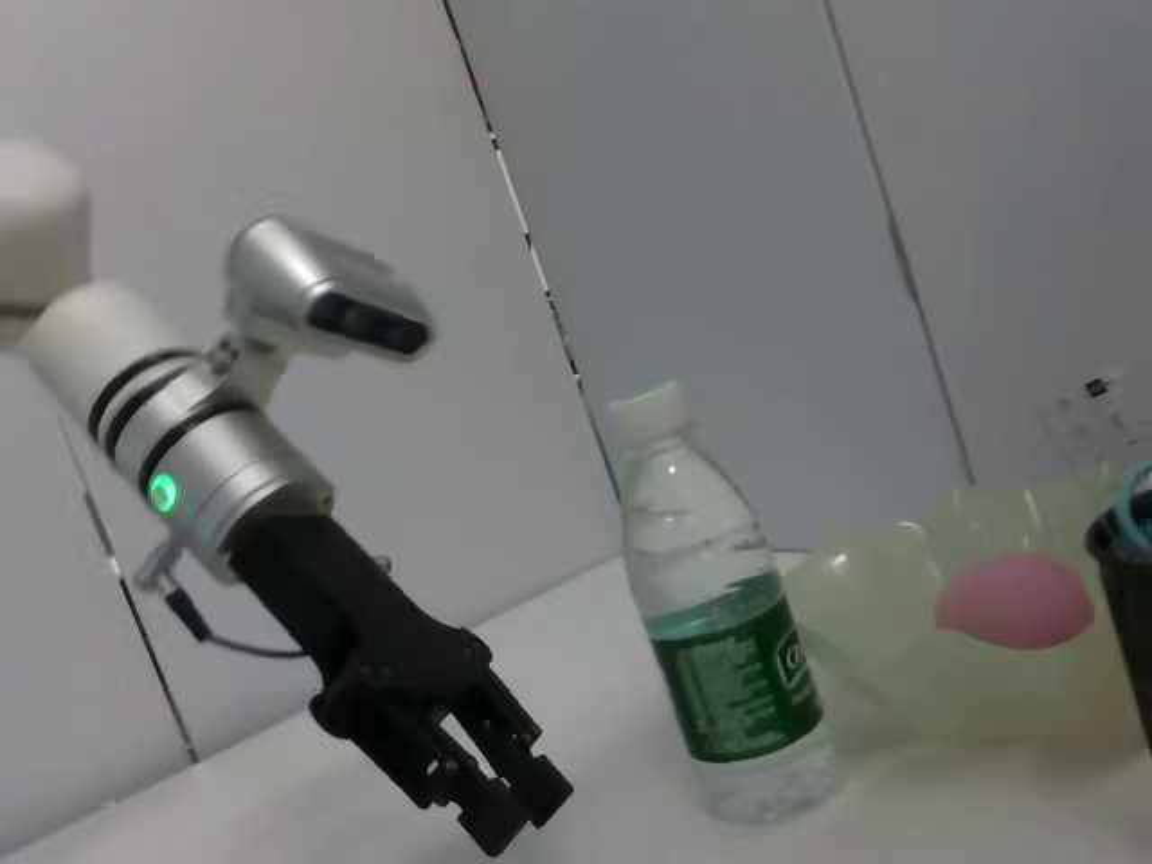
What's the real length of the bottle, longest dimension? 17.6 centimeters.
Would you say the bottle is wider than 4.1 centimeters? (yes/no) Yes.
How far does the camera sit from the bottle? 42.3 centimeters or so.
